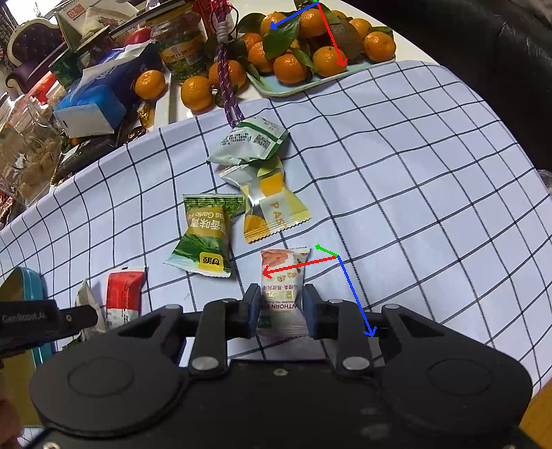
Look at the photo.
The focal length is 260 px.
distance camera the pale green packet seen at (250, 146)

about 19.7 cm

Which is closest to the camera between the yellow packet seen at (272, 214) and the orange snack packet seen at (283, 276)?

the orange snack packet

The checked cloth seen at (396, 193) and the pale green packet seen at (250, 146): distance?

about 12.4 cm

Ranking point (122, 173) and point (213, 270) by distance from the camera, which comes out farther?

point (122, 173)

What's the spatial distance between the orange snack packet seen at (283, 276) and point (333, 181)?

about 9.0 cm

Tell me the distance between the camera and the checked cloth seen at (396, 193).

about 19.4 cm

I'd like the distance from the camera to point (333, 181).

about 20.8 cm

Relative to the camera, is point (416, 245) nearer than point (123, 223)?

yes

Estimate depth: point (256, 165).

about 21.1 cm

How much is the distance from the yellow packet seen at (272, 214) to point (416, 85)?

about 23.3 cm

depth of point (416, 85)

about 23.9 cm

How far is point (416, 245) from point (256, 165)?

about 14.3 cm

